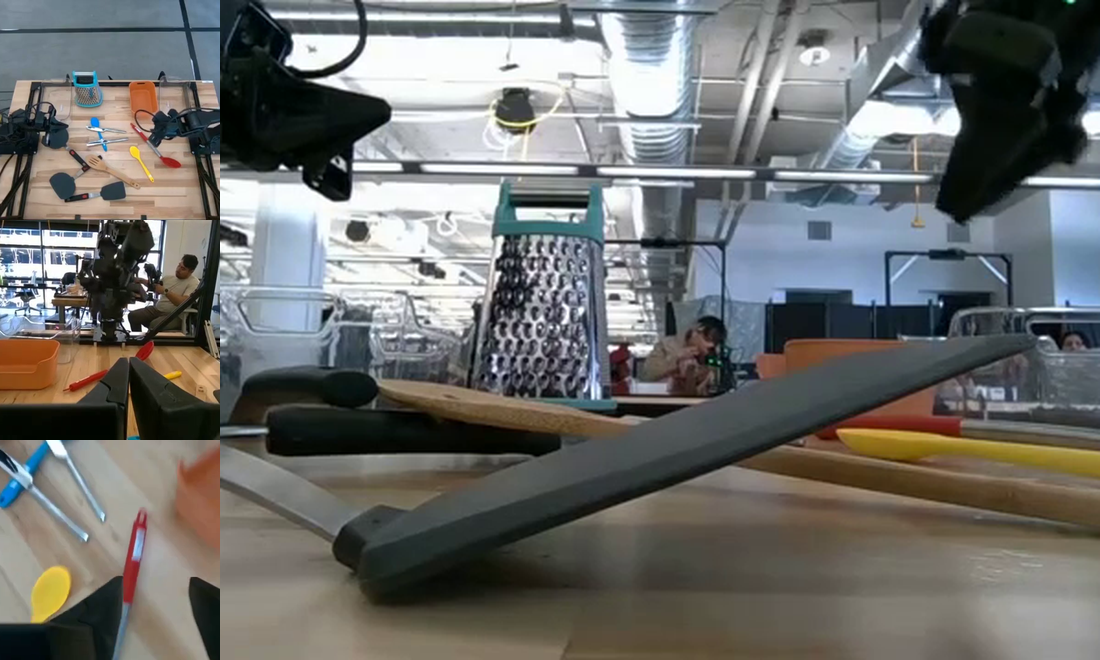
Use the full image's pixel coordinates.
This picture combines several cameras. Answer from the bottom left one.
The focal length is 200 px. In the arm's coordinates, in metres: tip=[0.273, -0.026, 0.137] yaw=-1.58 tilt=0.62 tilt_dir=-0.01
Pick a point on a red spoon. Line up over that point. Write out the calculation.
Red spoon: pixel (130, 572)
Spot straight below the gripper: (147, 595)
Offset right in the image ≈ -0.020 m
Offset up in the image ≈ 0.029 m
Image right, in the arm's axes = (cos(yaw), sin(yaw)) = (cos(-1.58), sin(-1.58)) = (-0.009, -1.000)
Image up, in the arm's axes = (-sin(yaw), cos(yaw)) = (1.000, -0.009)
Move = offset right * image right + offset up * image up = -0.020 * (-0.009, -1.000) + 0.029 * (1.000, -0.009) = (0.029, 0.020) m
New position = tip + move = (0.273, -0.026) + (0.029, 0.020) = (0.302, -0.006) m
Length of the move = sqrt(0.029^2 + 0.020^2) = 0.035 m
Lined up to begin with (within 0.02 m)? 0.035 >= 0.02, so no
